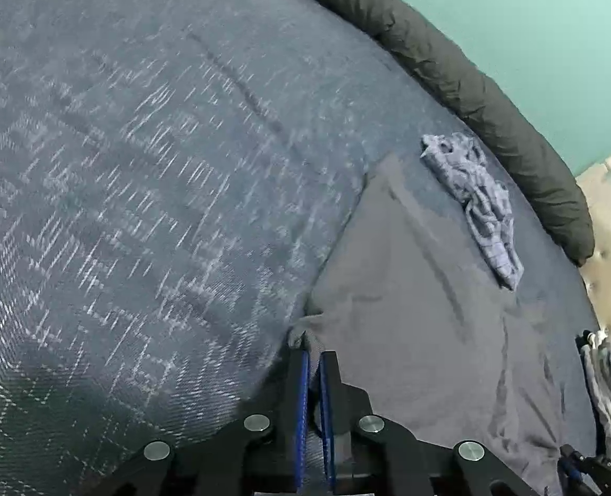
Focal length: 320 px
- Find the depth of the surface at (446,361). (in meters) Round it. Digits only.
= 0.19
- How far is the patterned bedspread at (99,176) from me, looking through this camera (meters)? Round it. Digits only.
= 0.11
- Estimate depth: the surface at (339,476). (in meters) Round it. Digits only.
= 0.06
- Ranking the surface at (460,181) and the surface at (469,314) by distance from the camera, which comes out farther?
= surface at (460,181)
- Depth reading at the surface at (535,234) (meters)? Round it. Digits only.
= 0.71
